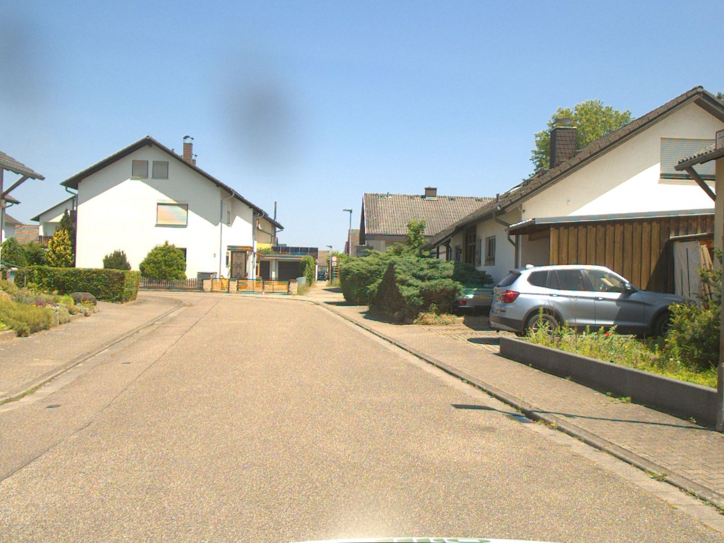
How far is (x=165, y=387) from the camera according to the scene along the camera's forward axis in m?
9.71

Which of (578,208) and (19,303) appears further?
(578,208)

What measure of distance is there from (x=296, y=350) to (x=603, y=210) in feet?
40.0

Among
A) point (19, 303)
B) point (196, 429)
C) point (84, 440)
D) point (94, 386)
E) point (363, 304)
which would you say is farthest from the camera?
point (363, 304)

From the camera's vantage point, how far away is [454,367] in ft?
40.1

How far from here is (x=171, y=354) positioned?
13.8 metres

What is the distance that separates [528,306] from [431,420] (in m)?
8.40

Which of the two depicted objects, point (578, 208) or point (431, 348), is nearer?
point (431, 348)

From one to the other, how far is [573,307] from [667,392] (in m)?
7.15

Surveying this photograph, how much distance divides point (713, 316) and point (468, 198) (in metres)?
45.8

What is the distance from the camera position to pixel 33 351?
1329 cm

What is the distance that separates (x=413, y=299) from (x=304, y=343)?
6.67 meters

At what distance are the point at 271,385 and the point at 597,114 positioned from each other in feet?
236

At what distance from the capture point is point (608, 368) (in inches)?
390

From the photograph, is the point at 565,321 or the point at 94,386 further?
the point at 565,321

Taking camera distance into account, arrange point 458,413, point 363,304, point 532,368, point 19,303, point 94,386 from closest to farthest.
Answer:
point 458,413, point 94,386, point 532,368, point 19,303, point 363,304

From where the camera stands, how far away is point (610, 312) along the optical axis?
15.5 meters

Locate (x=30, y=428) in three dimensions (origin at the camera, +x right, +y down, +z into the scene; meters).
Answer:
(-3.23, 1.46, 7.29)

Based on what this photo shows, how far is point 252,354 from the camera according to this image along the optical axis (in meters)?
13.5

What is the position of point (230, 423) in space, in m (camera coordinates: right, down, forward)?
(-1.30, 1.44, 7.34)

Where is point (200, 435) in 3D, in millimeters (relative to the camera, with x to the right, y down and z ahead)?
(-1473, 1421, 6744)

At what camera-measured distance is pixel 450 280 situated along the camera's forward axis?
21.9 meters

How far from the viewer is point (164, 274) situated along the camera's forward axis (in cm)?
4565
